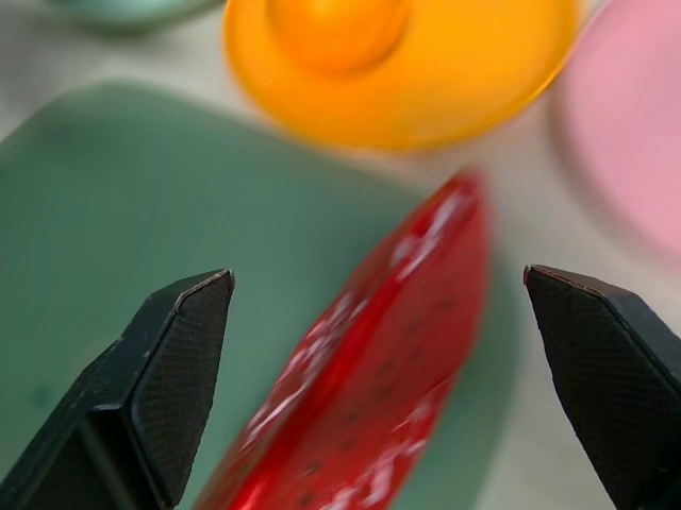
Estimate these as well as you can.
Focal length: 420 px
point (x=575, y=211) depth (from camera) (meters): 0.20
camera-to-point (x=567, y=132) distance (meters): 0.22
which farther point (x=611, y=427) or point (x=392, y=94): point (x=392, y=94)
